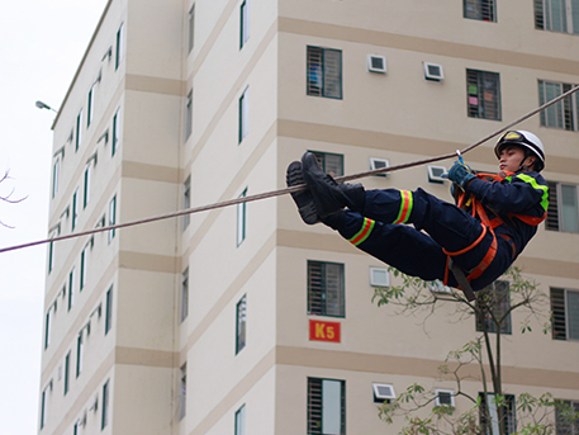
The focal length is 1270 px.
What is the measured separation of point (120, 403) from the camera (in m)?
28.5

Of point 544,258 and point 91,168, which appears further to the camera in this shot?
point 91,168

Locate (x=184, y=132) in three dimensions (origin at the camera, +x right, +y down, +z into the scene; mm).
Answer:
(-2557, -2065, 31090)

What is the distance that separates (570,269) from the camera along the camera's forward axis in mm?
24603

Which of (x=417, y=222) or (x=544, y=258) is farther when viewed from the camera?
(x=544, y=258)

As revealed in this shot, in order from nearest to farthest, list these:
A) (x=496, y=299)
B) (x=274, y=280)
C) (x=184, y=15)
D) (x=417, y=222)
(x=417, y=222) → (x=496, y=299) → (x=274, y=280) → (x=184, y=15)

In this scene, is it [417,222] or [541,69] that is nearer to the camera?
[417,222]

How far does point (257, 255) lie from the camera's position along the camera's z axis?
929 inches

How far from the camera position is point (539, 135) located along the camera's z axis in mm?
25575

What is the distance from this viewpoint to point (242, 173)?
82.2 ft

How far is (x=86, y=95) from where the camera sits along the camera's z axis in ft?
121

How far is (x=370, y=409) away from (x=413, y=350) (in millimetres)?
1467

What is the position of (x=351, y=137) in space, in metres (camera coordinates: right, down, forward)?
(1.17, -1.50, 23.95)

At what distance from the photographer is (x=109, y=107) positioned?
33.0 meters

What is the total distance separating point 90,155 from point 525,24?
44.8 ft

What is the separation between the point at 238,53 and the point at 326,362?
740 cm

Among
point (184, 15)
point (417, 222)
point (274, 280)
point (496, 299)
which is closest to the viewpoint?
point (417, 222)

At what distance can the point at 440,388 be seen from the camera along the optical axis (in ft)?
74.9

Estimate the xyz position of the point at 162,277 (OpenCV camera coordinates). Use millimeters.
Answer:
(-2946, 1385, 29733)

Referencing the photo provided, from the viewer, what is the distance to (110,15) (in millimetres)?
34633

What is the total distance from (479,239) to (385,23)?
16.9 m

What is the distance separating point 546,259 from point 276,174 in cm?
560

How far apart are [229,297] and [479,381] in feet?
16.9
